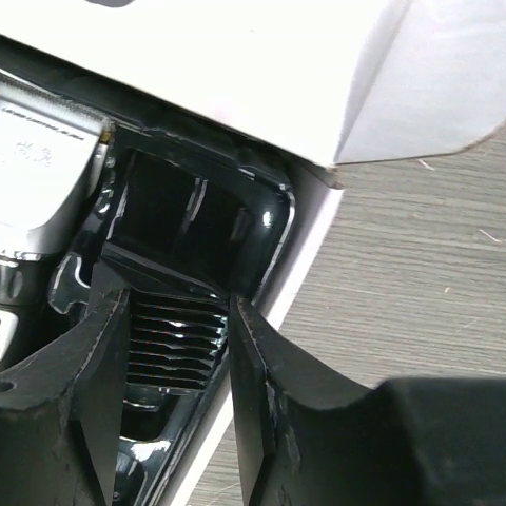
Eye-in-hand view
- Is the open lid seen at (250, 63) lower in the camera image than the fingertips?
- no
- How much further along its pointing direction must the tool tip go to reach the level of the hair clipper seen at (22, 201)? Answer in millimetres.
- 36 millimetres
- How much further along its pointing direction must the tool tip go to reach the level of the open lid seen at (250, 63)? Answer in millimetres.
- 45 millimetres
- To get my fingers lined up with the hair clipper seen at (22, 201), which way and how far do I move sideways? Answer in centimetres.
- left by 5.8 centimetres
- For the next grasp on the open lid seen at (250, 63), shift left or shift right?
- right
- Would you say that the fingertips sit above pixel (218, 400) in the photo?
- yes
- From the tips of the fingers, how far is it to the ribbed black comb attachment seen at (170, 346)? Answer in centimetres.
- 1.4 centimetres
